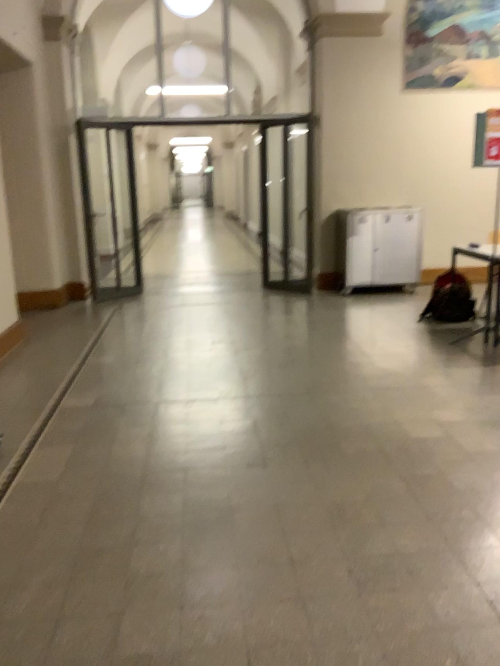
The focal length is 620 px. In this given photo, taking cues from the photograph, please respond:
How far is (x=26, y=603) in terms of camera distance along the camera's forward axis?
2097mm

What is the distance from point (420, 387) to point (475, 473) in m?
1.21

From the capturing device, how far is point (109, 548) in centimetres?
240

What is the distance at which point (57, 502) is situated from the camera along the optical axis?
9.03ft

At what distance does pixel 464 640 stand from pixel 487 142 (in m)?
3.87

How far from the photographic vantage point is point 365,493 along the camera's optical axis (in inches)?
109

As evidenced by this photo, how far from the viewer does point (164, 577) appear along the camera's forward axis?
2.21m

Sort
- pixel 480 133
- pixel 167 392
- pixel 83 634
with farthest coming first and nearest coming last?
1. pixel 480 133
2. pixel 167 392
3. pixel 83 634

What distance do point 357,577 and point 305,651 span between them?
1.33ft

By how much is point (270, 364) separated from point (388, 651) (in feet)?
9.63

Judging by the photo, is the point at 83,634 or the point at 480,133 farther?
the point at 480,133

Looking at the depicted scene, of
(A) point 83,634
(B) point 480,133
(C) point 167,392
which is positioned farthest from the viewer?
(B) point 480,133

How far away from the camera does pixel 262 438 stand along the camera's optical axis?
3373 mm

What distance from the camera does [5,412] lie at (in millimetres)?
3844

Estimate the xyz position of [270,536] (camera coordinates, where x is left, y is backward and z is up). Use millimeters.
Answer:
(-82, -2451, -801)

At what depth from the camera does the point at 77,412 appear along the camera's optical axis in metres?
3.81

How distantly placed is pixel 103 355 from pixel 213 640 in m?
3.33

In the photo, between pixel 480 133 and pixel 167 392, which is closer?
pixel 167 392

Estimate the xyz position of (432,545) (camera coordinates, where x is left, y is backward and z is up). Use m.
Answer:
(-0.69, -2.37, -0.80)

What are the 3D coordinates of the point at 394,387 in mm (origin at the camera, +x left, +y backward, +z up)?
(-958, -4112, -358)

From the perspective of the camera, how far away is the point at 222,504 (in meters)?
2.70

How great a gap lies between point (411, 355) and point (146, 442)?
92.2 inches
